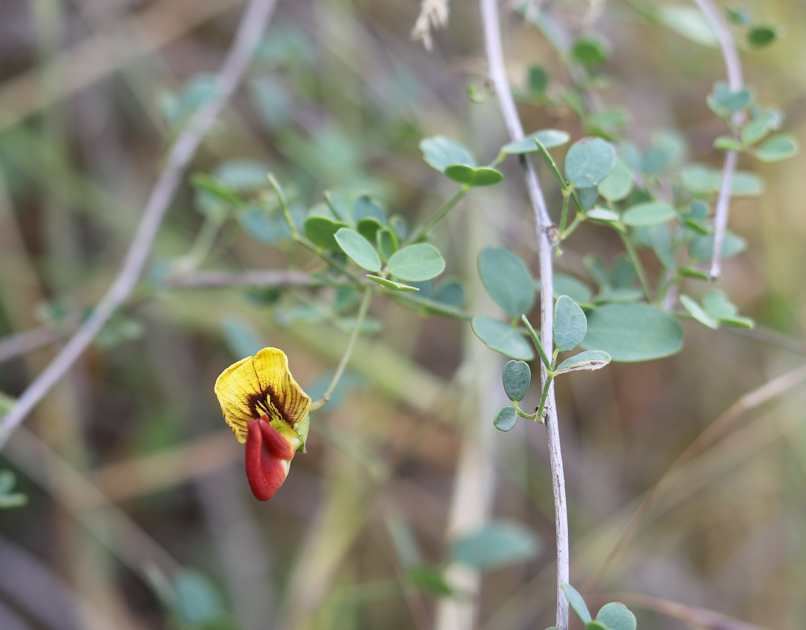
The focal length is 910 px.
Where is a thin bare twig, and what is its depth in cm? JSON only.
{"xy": [243, 279], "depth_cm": 16.8}
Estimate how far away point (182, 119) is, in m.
0.195
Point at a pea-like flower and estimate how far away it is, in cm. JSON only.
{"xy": [265, 416], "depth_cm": 12.5}
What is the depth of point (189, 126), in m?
0.199
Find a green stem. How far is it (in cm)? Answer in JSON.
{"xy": [348, 349], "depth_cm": 12.3}
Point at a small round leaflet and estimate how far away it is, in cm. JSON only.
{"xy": [417, 263], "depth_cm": 12.3}
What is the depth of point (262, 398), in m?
0.127
